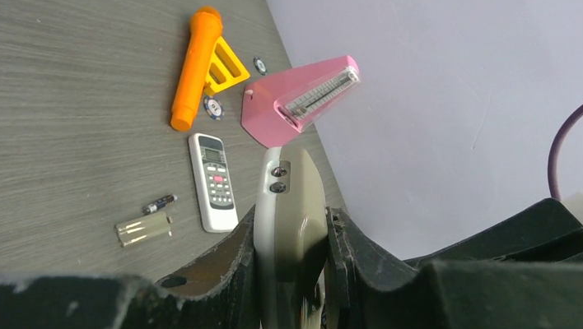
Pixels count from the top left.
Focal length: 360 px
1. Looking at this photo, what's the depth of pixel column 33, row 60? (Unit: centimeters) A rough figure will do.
35 centimeters
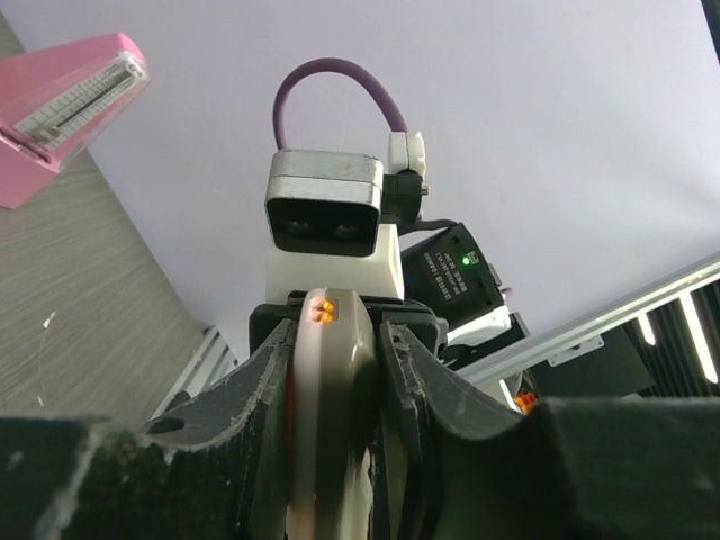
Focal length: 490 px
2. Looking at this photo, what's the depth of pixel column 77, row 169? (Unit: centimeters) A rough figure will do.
65 centimeters
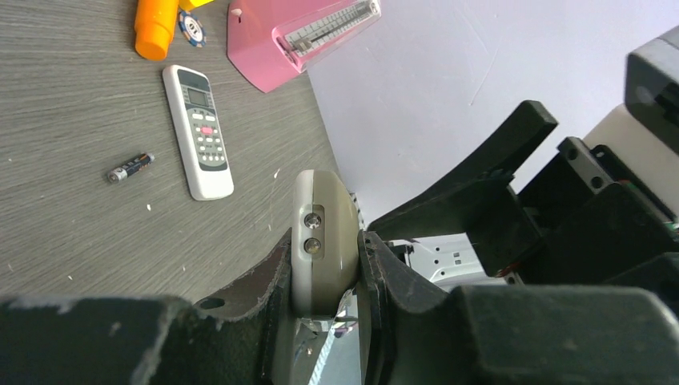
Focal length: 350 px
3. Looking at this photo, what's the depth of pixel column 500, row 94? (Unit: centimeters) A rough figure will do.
70 centimeters
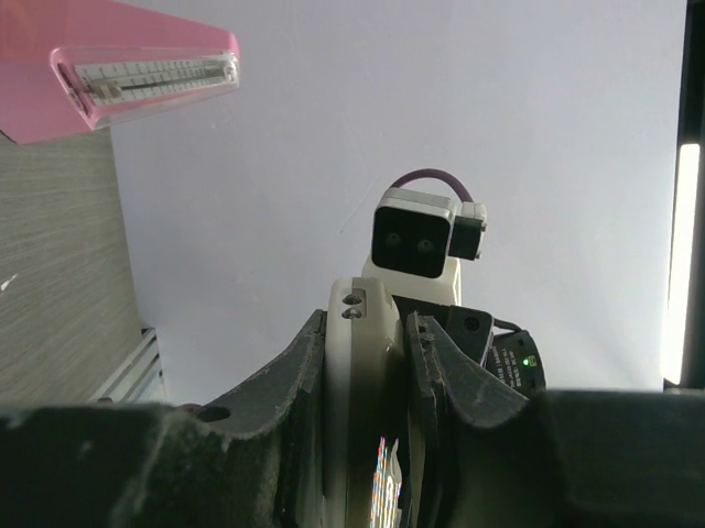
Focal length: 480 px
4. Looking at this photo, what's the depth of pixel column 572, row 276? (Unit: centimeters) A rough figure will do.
83 centimeters
